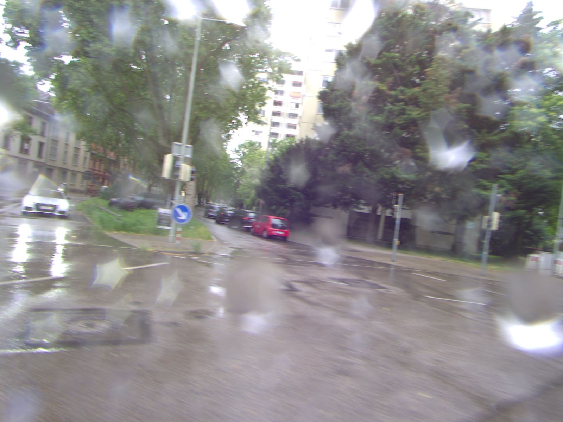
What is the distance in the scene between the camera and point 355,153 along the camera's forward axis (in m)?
23.7

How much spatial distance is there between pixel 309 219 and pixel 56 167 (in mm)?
50587

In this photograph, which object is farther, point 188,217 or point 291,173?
point 291,173

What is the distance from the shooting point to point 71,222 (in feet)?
55.5

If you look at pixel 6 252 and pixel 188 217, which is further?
pixel 188 217

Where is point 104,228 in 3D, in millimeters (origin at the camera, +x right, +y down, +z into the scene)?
(-7222, 692, 14706)

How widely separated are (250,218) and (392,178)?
10.9 meters

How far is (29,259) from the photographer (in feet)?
25.2

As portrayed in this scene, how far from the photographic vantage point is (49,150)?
195ft

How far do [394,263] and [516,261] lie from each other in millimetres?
15836

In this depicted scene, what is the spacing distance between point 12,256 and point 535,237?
134 feet

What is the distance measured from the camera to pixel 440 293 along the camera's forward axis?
947cm

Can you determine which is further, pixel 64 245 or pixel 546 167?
pixel 546 167

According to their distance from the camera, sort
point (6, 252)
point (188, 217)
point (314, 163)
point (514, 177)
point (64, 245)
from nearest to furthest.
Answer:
1. point (6, 252)
2. point (64, 245)
3. point (188, 217)
4. point (514, 177)
5. point (314, 163)

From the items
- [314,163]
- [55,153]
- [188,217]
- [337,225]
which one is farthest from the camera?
[55,153]

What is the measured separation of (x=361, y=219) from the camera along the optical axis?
126 feet

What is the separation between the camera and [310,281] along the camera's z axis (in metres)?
8.73

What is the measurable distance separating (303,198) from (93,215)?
16480mm

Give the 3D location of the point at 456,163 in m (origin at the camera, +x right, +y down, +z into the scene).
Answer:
(10.78, -2.81, 20.83)

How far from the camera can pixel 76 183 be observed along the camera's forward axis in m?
70.2

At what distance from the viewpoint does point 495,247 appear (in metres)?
35.7

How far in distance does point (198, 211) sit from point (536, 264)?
19.9m

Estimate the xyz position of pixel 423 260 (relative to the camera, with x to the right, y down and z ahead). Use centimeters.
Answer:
(825, 278, 1956)
